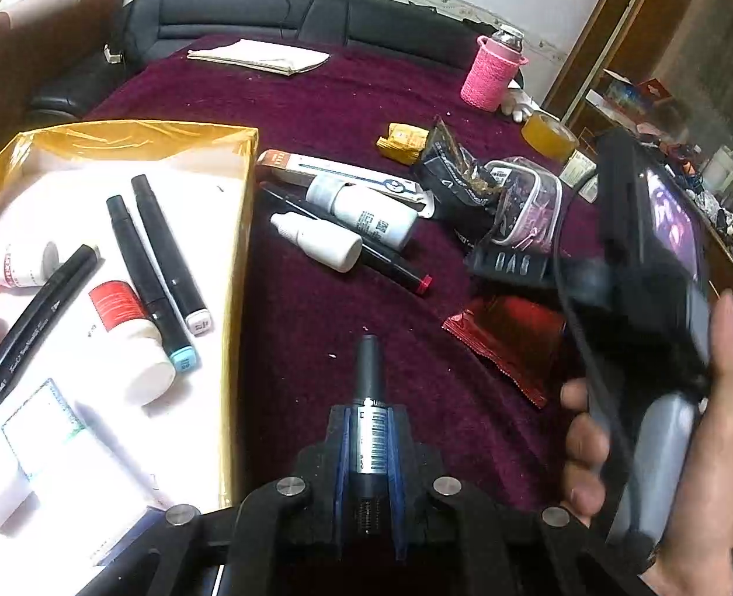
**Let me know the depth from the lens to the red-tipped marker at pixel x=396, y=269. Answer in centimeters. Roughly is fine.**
Approximately 23 cm.

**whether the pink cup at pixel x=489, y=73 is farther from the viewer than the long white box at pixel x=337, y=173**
Yes.

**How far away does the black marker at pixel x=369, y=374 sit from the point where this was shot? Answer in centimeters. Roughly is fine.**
Approximately 12 cm.

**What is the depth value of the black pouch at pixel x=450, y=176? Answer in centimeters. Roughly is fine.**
Approximately 28 cm.

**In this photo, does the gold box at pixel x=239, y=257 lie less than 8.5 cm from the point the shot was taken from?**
No.

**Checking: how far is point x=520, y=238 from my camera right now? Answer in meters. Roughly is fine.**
Approximately 0.24 m.

